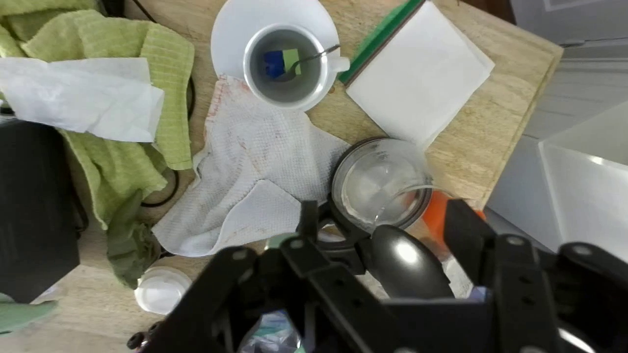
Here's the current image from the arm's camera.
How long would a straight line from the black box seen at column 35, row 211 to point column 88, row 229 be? about 10.5 centimeters
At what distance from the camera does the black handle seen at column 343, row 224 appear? about 46.5 centimeters
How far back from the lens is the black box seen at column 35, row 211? about 44.5 centimeters
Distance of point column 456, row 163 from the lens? about 57.3 centimeters
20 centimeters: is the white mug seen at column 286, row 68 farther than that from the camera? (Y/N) Y
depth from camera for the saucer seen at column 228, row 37 about 47.5 centimeters
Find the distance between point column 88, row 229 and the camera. about 54.4 centimeters
